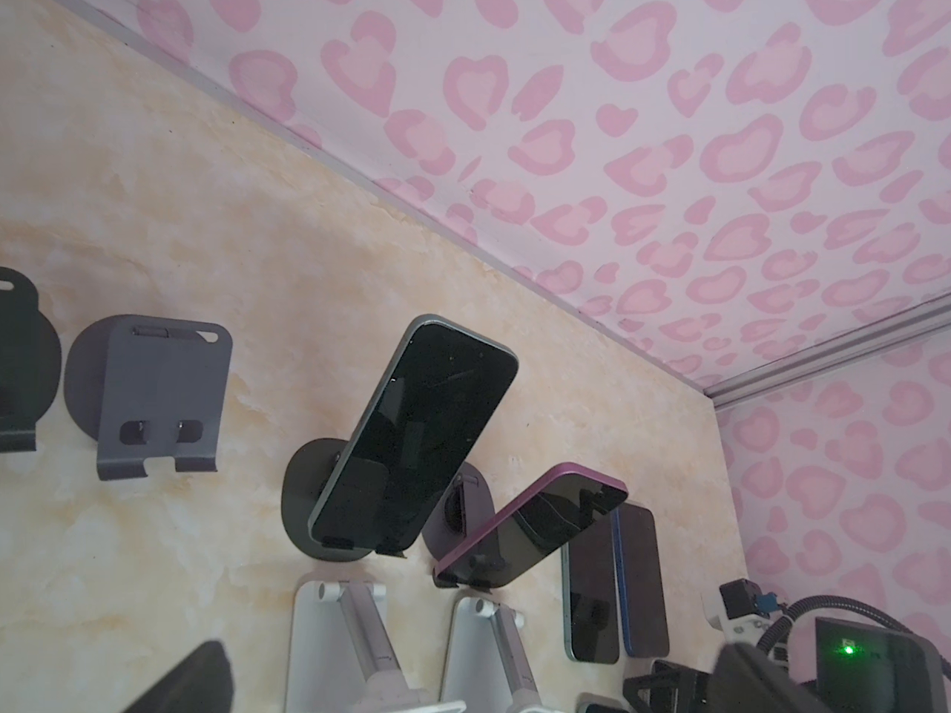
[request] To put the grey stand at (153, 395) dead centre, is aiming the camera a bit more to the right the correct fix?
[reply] no
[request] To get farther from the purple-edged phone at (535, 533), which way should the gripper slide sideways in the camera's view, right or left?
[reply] left
